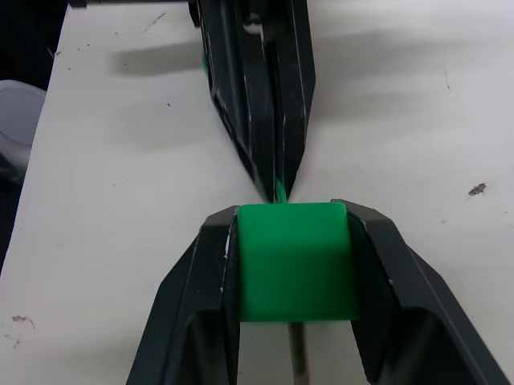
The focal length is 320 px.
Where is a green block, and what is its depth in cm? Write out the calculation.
Location: (295, 253)
Edge pixels: (296, 204), (299, 321)
Apparent size = √((299 - 296)² + (321 - 204)²) = 117 px
True size ≈ 2.8 cm
Distance = focal length × true size / apparent size = 320 × 2.8 / 117 = 7.7 cm
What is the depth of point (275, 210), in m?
0.081
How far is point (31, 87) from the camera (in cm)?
29.6
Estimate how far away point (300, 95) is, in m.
0.098
